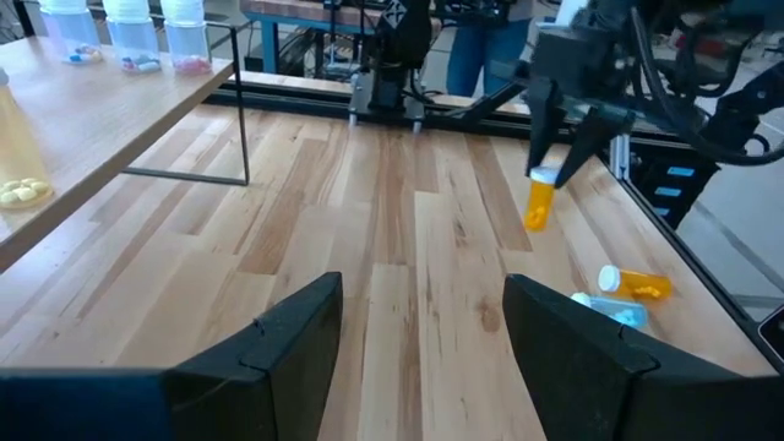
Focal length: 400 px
my fingertips and the pale yellow medicine bottle at 26,189, less than 30cm apart?
(1) No
(2) Yes
2

